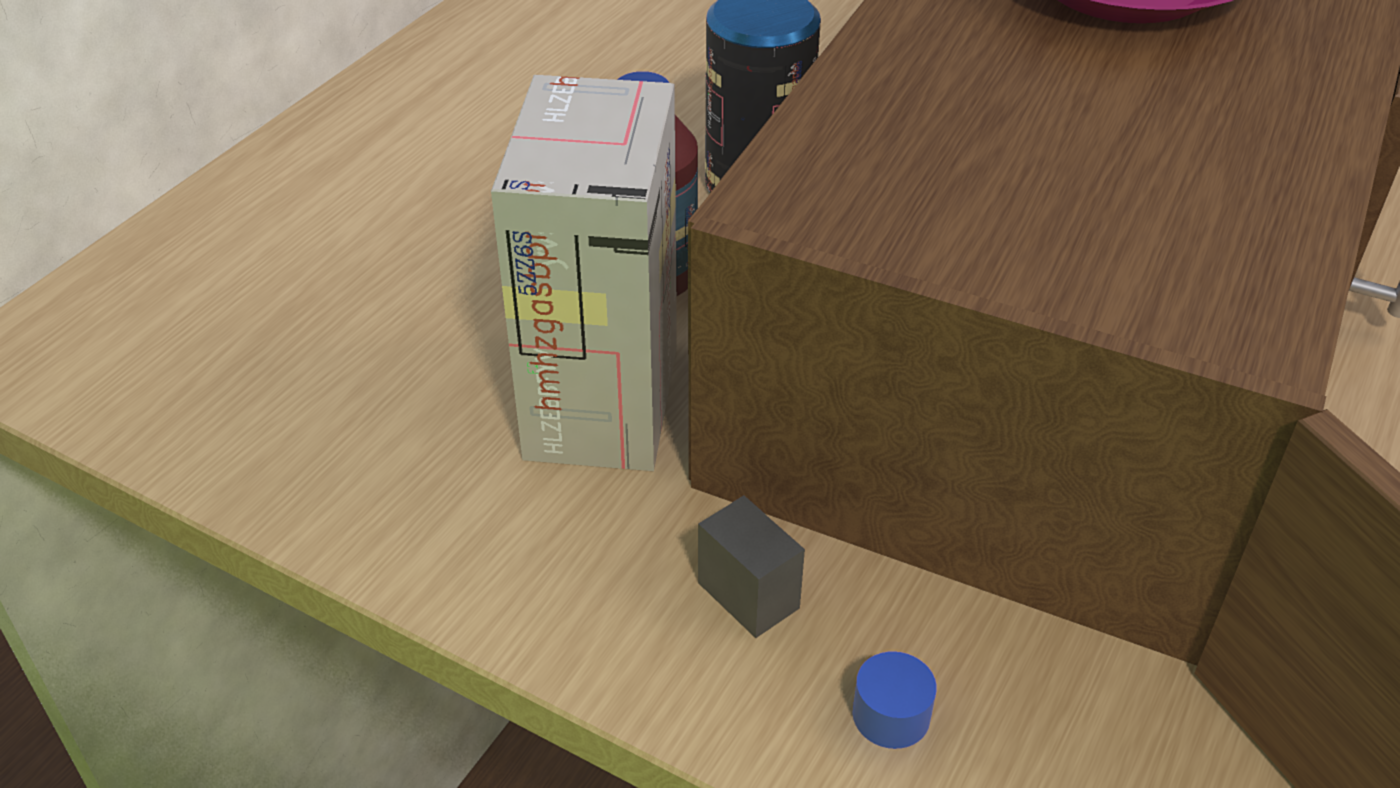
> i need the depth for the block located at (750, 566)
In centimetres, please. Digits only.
62.9
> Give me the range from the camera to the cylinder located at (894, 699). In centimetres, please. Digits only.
60.2
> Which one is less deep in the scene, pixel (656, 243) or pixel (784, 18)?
pixel (656, 243)
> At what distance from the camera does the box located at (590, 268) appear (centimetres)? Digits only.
64.0
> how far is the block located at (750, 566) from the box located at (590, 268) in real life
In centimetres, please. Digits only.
15.0
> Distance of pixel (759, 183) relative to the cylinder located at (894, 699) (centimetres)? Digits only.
23.0
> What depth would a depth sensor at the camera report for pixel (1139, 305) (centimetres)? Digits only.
57.3
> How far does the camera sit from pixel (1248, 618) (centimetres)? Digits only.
59.0
